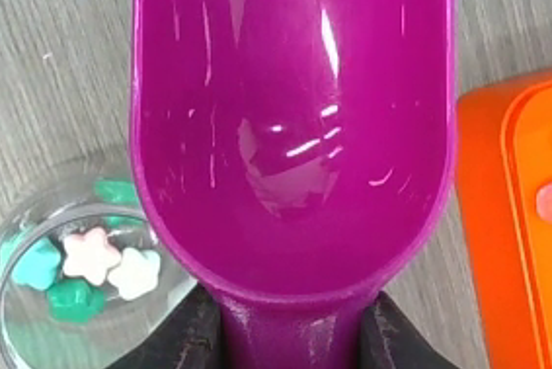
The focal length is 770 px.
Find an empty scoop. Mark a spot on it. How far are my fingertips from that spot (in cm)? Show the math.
Where the fingertips would meet: at (294, 305), depth ≈ 14.9 cm
Empty scoop: at (291, 38), depth ≈ 14.3 cm
Forward = object depth − fingertip depth = 14.3 − 14.9 = -0.6 cm
Right of the fingertips ≈ -0.1 cm
Down from the fingertips ≈ -5.1 cm
Total distance = √(forward² + right² + down²) = √((-0.6)² + (-0.1)² + (-5.1)²) = 5.1 cm
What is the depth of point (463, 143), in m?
0.37
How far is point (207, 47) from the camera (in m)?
0.14
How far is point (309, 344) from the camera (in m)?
0.12
